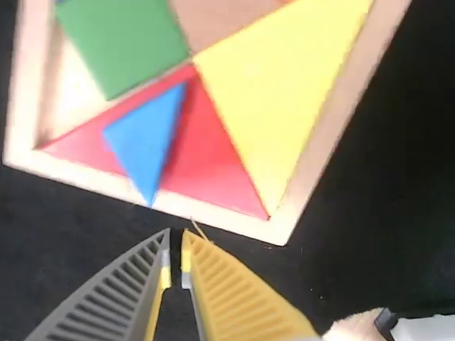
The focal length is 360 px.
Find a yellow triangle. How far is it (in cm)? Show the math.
Position in the image: (282, 95)
Opposite edges: (202, 51), (321, 107)
Size in pixels = sqrt((321 - 202)^2 + (107 - 51)^2) = 132 px
Real size: about 4.6 cm
Distance = focal length * real size / size in pixels = 360 * 4.6 / 132 = 12.5 cm
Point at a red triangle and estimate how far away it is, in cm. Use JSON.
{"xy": [203, 170], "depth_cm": 14.1}
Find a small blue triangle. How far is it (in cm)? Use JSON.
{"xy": [143, 143], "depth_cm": 13.0}
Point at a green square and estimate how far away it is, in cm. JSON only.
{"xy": [120, 40], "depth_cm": 12.5}
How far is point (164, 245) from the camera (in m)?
0.12
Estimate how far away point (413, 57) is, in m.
0.13
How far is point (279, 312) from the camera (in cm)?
8.7
